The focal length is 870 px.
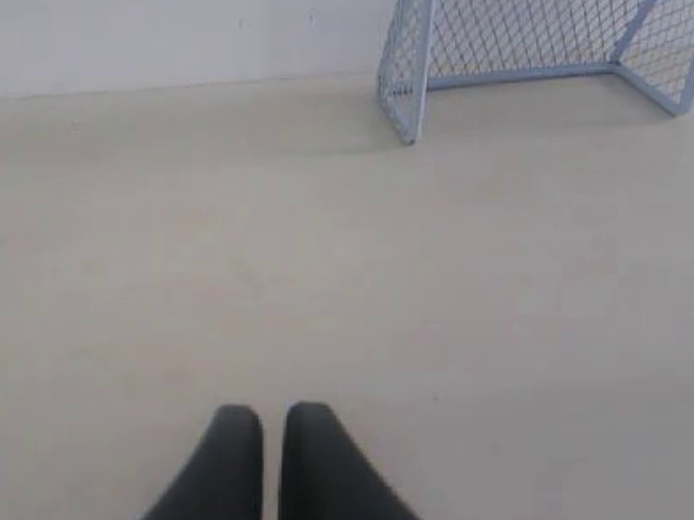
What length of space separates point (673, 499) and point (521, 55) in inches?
17.35

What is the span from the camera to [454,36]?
68.7 cm

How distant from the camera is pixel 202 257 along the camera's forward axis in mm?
487

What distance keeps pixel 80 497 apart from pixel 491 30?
1.616 ft

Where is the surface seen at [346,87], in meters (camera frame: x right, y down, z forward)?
(-0.001, -0.136, 0.692)

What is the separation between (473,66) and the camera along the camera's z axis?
0.701 meters

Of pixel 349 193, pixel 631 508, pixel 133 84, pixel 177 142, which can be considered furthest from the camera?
pixel 133 84

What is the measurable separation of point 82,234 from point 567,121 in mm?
346

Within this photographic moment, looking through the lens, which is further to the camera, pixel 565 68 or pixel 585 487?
pixel 565 68

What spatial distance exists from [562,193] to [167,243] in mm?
241

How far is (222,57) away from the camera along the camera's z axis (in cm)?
68.3

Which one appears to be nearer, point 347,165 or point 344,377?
point 344,377

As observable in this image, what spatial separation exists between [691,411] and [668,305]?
77 mm

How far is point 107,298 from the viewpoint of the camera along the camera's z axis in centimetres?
45.4

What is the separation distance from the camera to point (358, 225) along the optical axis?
0.512 m

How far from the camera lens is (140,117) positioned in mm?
644

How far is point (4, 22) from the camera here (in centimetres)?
63.8

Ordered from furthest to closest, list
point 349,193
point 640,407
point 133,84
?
point 133,84, point 349,193, point 640,407

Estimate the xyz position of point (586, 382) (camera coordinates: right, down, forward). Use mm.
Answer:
(106, 55, 400)

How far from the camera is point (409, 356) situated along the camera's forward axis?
415 mm

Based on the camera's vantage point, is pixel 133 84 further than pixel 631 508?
Yes

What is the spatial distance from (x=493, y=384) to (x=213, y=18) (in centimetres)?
39.7

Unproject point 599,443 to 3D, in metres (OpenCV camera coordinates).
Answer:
(0.103, 0.075, 0.369)
